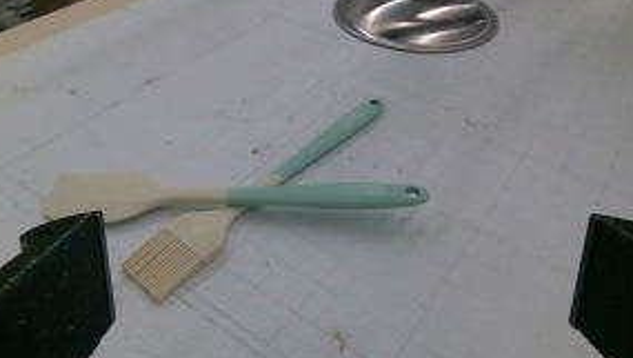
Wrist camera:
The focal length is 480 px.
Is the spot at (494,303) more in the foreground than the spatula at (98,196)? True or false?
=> true
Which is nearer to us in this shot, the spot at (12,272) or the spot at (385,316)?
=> the spot at (12,272)
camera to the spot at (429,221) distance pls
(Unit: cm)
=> 26.5 cm
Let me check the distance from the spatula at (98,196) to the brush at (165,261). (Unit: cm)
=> 7.1 cm
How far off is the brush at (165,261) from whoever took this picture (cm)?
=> 23.0 cm
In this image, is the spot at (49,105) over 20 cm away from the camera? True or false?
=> true
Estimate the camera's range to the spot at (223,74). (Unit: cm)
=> 37.2 cm
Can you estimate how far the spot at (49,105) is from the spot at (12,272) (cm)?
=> 31.1 cm
